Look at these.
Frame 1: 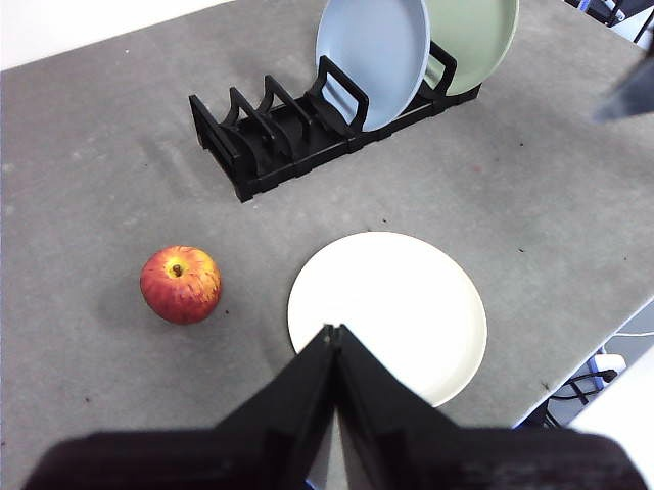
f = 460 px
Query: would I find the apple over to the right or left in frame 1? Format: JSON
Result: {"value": "left"}
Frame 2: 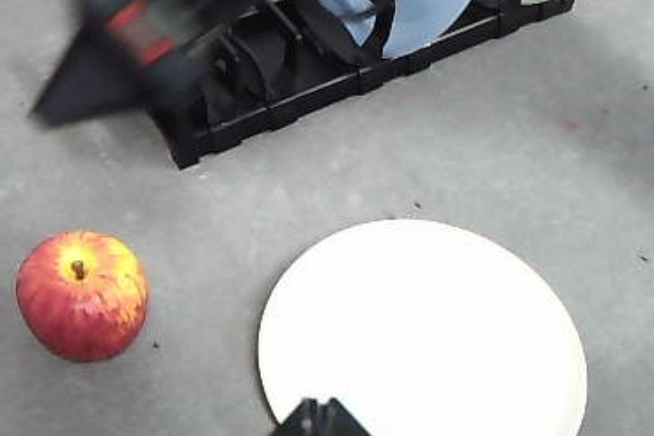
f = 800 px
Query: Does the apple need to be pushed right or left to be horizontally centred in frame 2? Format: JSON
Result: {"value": "right"}
